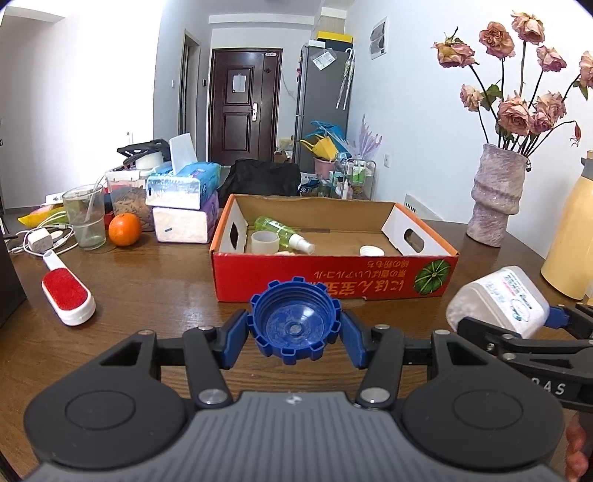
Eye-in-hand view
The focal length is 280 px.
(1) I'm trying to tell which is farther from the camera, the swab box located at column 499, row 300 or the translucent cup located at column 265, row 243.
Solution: translucent cup
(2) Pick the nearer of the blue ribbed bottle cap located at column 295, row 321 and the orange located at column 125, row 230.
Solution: blue ribbed bottle cap
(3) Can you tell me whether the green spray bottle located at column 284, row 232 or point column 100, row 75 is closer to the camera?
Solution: green spray bottle located at column 284, row 232
